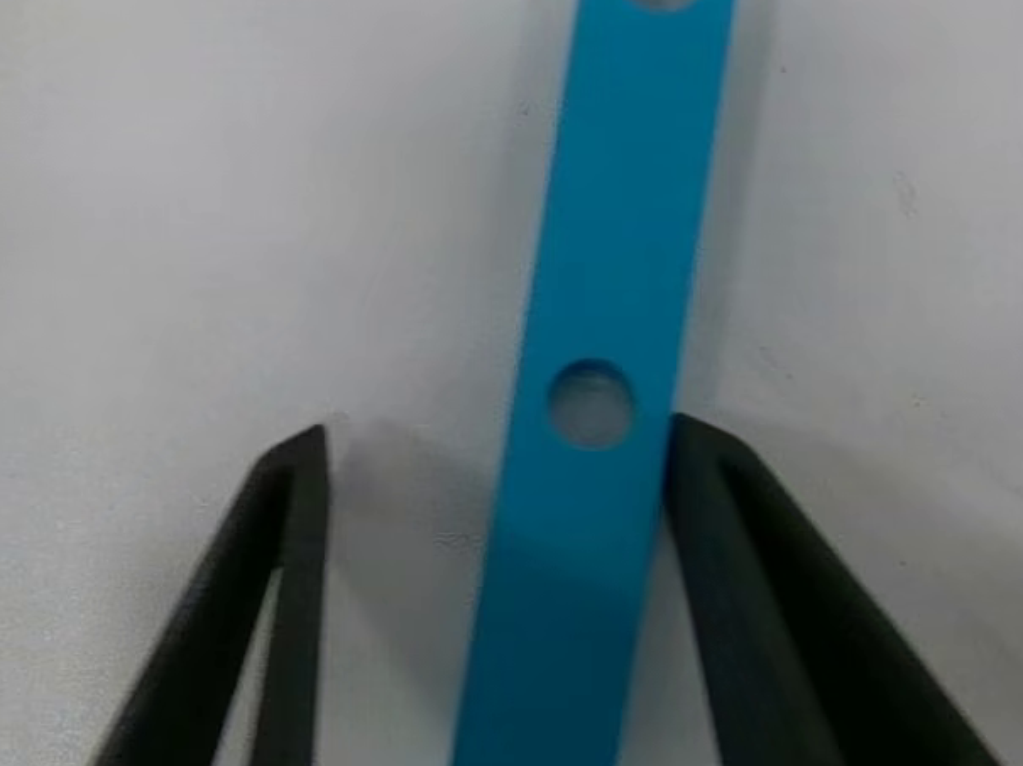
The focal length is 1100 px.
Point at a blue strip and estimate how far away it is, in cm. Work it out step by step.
Pixel: (643, 80)
Edge pixels: (513, 406), (666, 432)
Span in pixels = √((666 − 513)² + (432 − 406)²) = 155 px
Real span ≈ 1.8 cm
Distance from the camera = focal length × real span ÷ span in pixels = 1100 × 1.8 ÷ 155 = 12.8 cm
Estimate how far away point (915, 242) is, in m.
0.130
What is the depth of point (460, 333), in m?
0.132
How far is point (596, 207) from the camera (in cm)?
12.1
